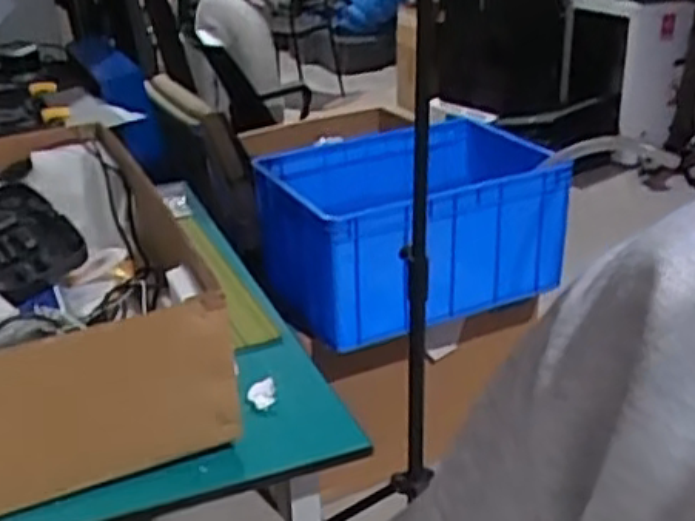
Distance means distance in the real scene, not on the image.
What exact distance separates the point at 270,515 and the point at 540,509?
1619 mm

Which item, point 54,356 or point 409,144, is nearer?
point 54,356

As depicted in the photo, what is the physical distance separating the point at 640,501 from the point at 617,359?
0.04 meters

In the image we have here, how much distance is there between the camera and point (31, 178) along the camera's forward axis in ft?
4.30

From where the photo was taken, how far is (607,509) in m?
0.26

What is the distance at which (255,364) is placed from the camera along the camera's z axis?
1.20 metres

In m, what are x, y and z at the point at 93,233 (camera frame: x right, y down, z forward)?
(-0.380, -0.040, 1.309)

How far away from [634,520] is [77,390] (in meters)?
0.76

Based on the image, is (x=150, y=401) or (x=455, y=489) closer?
(x=455, y=489)

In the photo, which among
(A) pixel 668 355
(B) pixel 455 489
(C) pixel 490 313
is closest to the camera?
(A) pixel 668 355

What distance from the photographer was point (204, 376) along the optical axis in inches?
39.25

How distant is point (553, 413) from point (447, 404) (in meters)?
1.69

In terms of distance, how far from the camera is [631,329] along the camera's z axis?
265 mm

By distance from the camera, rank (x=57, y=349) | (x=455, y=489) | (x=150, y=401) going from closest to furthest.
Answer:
(x=455, y=489) → (x=57, y=349) → (x=150, y=401)

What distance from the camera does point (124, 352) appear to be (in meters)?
0.92

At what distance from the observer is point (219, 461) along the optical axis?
1.05m

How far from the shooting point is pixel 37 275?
1.16 metres

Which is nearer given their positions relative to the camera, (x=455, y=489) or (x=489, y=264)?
(x=455, y=489)

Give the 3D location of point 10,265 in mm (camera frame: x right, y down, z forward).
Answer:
(-454, 7, 1177)

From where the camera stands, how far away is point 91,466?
98.3 centimetres

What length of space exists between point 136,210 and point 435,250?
61.4 cm

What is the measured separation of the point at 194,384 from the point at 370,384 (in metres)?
0.88

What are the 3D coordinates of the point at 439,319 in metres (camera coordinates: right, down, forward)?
(0.193, 0.124, 1.843)
